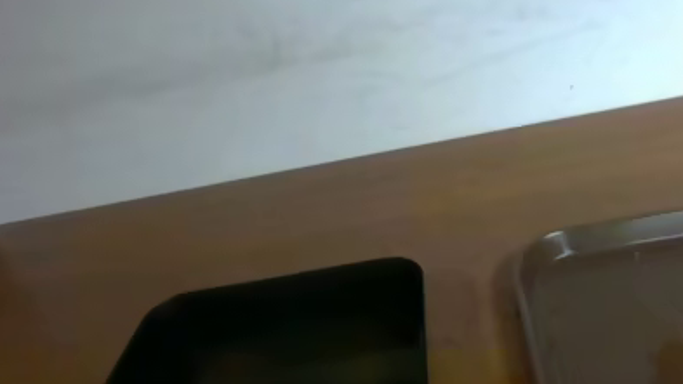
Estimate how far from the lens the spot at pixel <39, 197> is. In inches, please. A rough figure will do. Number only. 28
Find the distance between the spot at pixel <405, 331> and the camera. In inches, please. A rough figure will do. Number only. 14
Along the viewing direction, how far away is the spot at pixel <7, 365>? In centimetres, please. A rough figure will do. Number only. 45
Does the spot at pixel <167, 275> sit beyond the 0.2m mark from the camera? yes
